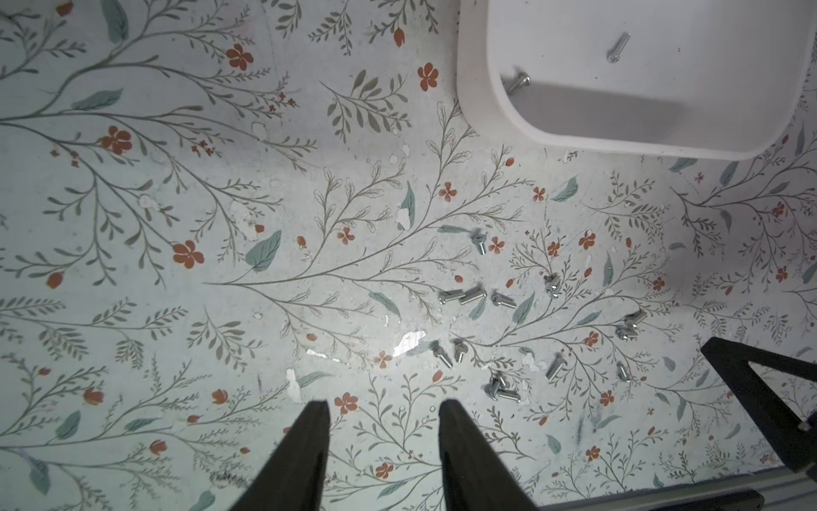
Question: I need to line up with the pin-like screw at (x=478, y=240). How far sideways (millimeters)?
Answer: 69 millimeters to the right

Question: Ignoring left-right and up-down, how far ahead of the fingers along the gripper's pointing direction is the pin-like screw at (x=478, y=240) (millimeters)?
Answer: approx. 143 millimeters

